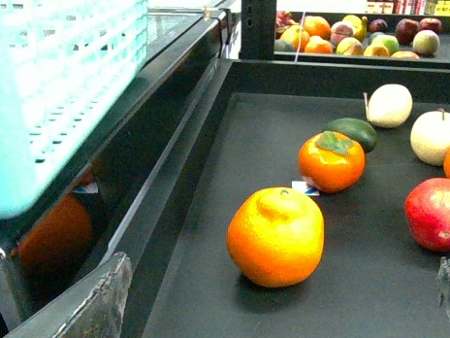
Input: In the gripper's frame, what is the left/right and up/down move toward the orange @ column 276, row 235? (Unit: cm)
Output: right 1.7, down 15.3
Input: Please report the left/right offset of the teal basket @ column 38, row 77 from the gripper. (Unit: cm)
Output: left 12.8
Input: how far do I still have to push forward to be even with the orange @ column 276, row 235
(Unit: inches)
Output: 8.6
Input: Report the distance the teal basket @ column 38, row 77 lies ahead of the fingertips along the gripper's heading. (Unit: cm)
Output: 14.1
